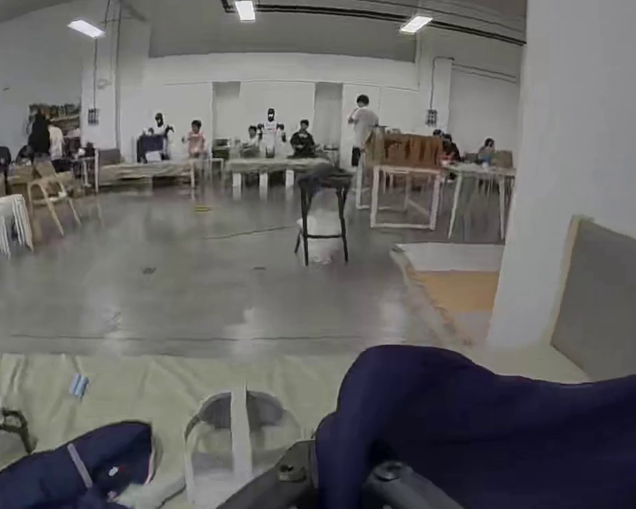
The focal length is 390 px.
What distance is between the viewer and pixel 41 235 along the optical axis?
3938 millimetres

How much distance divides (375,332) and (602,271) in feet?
4.948

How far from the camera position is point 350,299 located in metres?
2.598

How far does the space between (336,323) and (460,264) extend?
1413mm

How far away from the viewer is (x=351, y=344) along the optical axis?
2063 millimetres

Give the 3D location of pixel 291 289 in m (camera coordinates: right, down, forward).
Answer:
(-0.190, 0.246, 2.745)

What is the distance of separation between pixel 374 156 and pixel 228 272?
2.243 metres

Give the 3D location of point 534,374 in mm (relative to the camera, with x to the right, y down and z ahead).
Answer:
(543, 293, 846)

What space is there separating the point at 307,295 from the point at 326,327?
18.33 inches

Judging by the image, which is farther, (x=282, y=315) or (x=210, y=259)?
(x=210, y=259)

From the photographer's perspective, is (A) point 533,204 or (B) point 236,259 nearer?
(A) point 533,204

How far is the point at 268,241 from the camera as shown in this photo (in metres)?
3.787

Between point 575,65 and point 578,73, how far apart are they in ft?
0.100

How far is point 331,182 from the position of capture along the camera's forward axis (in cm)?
296.3

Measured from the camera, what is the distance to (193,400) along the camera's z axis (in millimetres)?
754

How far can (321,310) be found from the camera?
244.6 cm

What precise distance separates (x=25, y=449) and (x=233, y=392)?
17.01 inches

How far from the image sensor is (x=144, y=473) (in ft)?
1.734

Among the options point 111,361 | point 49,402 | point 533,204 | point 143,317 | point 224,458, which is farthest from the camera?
point 143,317

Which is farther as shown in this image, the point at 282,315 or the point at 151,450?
the point at 282,315

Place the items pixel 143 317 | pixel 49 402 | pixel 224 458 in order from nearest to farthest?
pixel 224 458, pixel 49 402, pixel 143 317

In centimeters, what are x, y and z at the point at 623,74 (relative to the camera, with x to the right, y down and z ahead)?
(77.9, -49.0, 73.9)

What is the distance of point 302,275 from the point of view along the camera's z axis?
298.2 centimetres
